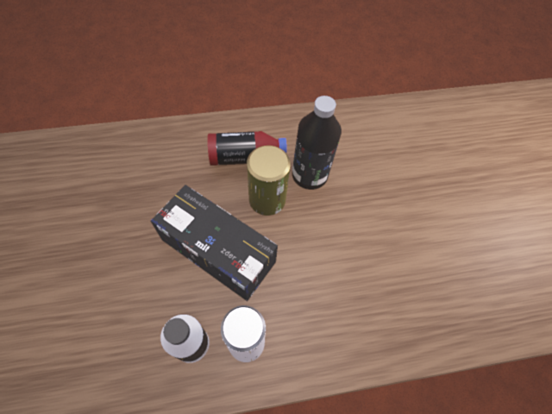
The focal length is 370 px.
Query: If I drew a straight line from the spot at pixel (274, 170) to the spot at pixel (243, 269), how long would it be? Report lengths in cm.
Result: 15.2 cm
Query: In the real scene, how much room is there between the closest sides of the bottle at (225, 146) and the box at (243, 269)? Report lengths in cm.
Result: 7.9 cm
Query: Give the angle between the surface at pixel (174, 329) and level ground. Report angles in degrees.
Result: 0 deg
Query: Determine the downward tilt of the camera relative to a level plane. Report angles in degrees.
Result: 62 deg
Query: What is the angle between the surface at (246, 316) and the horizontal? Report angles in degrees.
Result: 0 deg
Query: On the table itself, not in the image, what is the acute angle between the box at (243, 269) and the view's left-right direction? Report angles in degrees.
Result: 35 deg
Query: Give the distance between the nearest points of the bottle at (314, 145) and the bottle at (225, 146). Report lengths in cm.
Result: 1.8 cm
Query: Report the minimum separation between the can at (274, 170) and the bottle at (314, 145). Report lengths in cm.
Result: 3.1 cm
